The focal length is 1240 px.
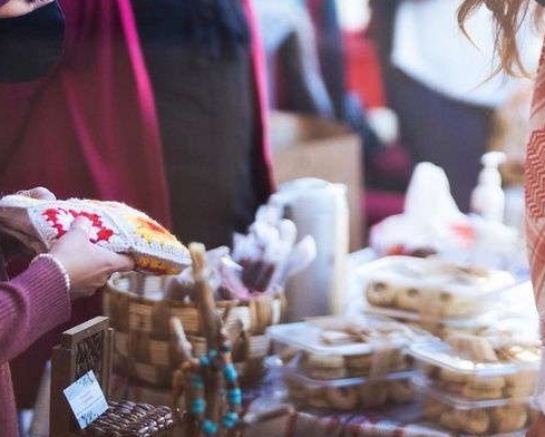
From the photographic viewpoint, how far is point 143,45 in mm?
3042

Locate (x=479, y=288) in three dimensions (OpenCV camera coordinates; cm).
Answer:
(44, 15, 264)

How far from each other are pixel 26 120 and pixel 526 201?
3.64 feet

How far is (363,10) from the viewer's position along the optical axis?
16.1ft

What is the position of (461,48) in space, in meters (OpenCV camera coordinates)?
(0.69, -0.62, 4.49)

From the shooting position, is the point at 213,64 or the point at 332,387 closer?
the point at 332,387

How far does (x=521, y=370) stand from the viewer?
234cm

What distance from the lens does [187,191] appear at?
10.3 ft

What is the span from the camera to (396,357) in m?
2.46

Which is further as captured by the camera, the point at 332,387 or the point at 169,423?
the point at 332,387

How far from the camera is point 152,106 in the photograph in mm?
3046

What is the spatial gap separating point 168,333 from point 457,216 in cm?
112

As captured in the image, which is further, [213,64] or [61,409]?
[213,64]

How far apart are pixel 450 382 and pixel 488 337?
0.60 feet

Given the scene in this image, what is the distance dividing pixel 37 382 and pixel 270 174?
0.89 metres

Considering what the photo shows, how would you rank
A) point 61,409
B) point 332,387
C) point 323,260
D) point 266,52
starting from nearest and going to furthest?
1. point 61,409
2. point 332,387
3. point 323,260
4. point 266,52

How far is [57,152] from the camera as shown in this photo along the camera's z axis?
110 inches

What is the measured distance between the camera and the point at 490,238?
2945 mm

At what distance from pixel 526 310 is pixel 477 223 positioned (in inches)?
14.7

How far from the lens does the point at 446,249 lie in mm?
2964

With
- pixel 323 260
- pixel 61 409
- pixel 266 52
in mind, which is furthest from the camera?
pixel 266 52

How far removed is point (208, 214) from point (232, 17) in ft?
1.67

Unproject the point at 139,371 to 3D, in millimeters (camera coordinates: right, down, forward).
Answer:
(-246, 285, 2340)
